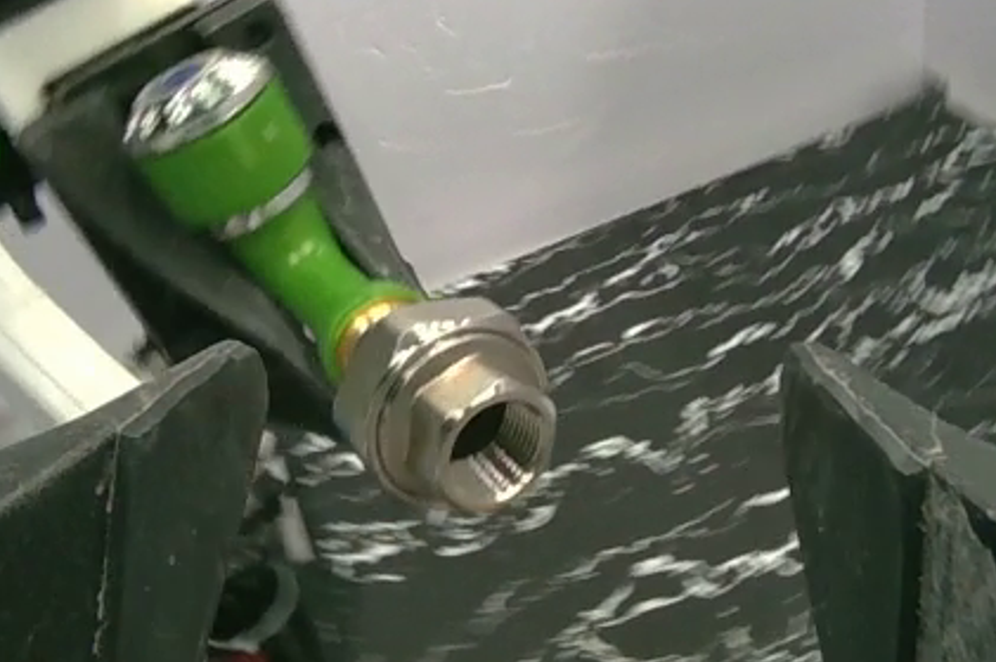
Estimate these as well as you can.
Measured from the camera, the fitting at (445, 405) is 0.183 meters away.
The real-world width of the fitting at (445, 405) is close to 0.037 meters.
